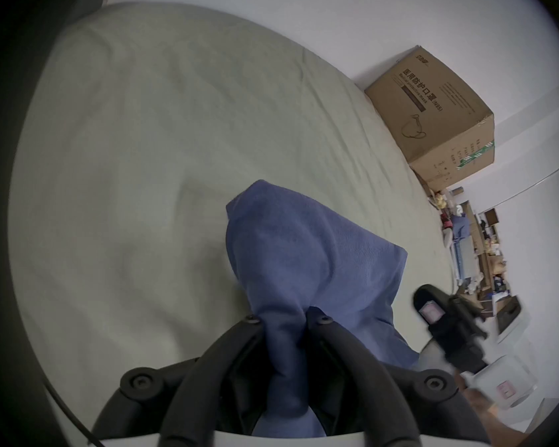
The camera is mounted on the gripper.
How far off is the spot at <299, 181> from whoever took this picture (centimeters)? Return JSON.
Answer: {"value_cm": 22.0}
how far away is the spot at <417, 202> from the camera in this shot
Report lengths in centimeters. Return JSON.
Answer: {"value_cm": 50.6}
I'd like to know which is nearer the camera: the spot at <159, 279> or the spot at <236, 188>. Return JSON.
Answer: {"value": "spot at <159, 279>"}
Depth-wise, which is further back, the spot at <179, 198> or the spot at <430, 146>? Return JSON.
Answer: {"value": "spot at <430, 146>"}
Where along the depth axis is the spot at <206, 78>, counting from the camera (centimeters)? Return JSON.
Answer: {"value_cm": 20.2}
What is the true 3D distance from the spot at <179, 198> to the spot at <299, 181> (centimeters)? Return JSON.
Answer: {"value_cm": 13.6}
